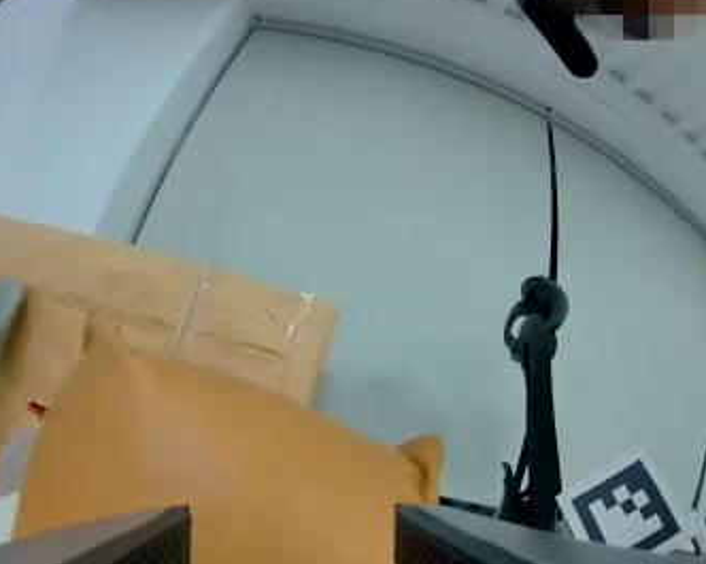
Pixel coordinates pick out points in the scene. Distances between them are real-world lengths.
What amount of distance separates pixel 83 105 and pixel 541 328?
1.813 metres

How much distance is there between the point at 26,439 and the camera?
1.385ft

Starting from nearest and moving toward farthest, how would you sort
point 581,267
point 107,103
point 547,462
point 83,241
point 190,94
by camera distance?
point 547,462
point 83,241
point 107,103
point 190,94
point 581,267

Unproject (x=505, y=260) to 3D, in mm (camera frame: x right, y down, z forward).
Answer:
(647, -105, 1364)

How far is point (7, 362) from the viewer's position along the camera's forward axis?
63.7cm

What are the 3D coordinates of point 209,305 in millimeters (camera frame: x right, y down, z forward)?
(-399, 55, 840)

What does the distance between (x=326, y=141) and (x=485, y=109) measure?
3.048ft

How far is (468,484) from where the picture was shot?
3.361ft

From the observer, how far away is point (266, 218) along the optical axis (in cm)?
122.7

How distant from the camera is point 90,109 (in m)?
1.067

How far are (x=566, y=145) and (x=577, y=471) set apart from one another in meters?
1.704

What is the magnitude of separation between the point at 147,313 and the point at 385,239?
892mm

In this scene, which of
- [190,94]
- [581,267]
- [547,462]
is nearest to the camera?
[547,462]

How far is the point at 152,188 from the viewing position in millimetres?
1176

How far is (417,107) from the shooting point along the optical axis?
1579 mm

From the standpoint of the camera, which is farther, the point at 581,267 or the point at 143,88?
the point at 581,267

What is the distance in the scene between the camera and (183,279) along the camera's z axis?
85.1cm

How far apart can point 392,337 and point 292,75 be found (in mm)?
1367

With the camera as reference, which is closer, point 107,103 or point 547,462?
point 547,462

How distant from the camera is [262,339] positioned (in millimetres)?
836

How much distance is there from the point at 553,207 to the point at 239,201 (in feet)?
4.833

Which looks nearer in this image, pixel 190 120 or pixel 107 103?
pixel 107 103

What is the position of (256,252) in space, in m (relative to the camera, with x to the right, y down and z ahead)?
(-0.355, -0.119, 1.173)
